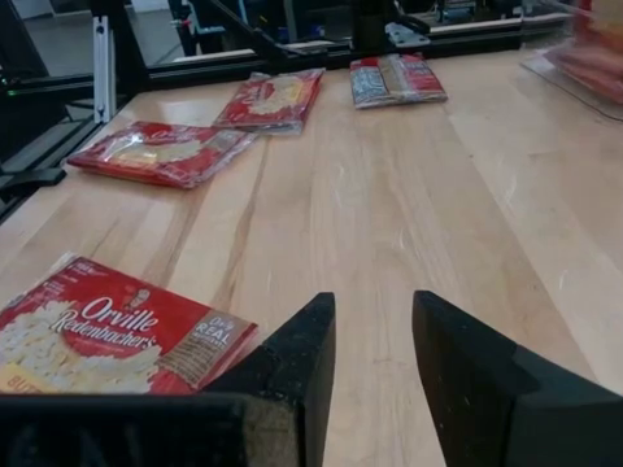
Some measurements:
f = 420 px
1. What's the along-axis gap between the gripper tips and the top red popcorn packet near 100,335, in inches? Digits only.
3.9
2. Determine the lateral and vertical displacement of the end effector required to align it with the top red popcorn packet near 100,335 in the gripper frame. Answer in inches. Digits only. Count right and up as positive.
[-5.4, -3.0]
